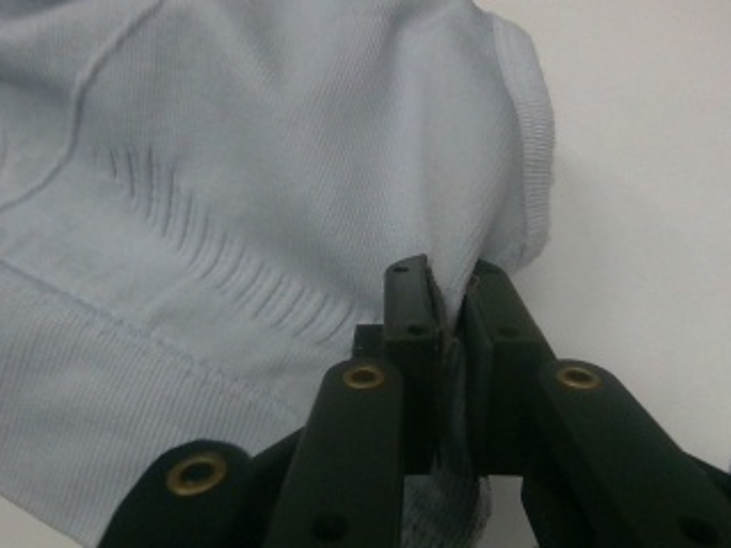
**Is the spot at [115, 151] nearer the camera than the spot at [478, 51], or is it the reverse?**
The spot at [478, 51].

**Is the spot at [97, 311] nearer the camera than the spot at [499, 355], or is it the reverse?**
The spot at [499, 355].

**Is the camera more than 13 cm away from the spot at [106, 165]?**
Yes.

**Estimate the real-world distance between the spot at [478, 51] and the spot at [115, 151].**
~13.5 cm.

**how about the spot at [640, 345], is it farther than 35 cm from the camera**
No.

